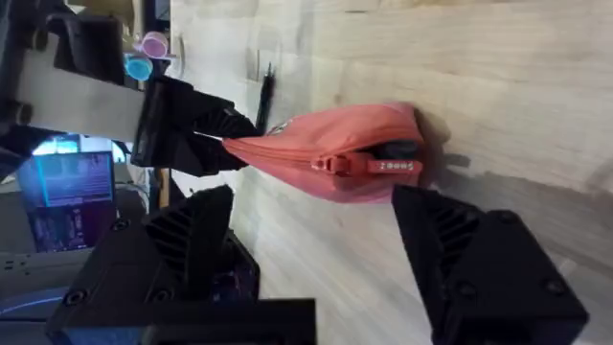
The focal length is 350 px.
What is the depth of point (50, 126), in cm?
31.6
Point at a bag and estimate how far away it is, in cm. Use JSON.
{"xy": [343, 152], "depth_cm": 23.7}
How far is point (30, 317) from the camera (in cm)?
43.0
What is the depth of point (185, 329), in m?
0.093
